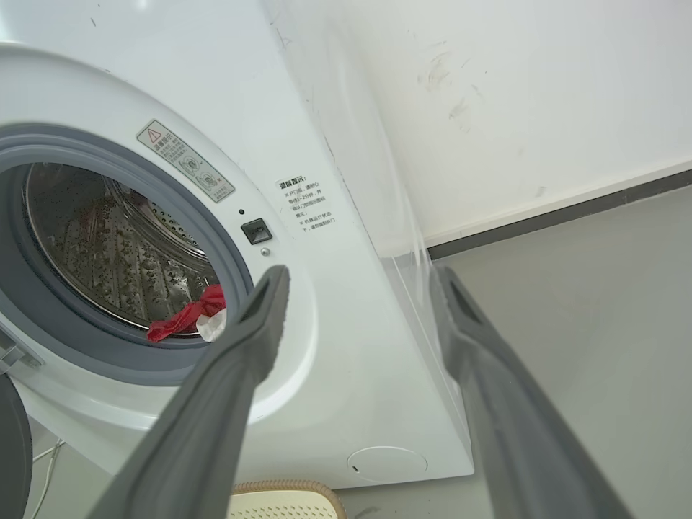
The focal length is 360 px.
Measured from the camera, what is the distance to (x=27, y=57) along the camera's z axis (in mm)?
257

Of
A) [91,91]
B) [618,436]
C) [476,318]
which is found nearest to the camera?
[476,318]

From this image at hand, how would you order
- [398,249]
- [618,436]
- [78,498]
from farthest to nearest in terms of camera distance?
[78,498], [618,436], [398,249]

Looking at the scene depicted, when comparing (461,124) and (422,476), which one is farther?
(461,124)

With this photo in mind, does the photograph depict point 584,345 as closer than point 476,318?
No

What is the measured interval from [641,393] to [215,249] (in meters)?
0.63

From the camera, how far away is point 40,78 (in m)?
0.27

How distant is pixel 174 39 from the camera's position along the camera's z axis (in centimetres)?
23.1

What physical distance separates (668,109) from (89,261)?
1165 millimetres

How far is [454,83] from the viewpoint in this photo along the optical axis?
751 mm

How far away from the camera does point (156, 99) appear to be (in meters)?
0.25

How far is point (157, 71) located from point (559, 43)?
773 mm

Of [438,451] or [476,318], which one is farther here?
[438,451]

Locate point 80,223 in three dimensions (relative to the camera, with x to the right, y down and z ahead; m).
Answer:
(-0.438, -0.060, 0.584)

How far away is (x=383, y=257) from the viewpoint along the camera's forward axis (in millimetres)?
330

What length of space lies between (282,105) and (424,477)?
537 mm

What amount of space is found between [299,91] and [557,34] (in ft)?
2.32

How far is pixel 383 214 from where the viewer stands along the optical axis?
40.5 centimetres

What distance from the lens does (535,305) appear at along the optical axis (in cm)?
73.2

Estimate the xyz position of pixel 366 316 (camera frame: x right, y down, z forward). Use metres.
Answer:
(0.020, 0.055, 0.349)

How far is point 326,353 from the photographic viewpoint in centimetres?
38.4

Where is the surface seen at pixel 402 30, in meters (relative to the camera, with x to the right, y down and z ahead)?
(0.114, -0.465, 0.706)

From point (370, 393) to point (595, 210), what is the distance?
787 millimetres
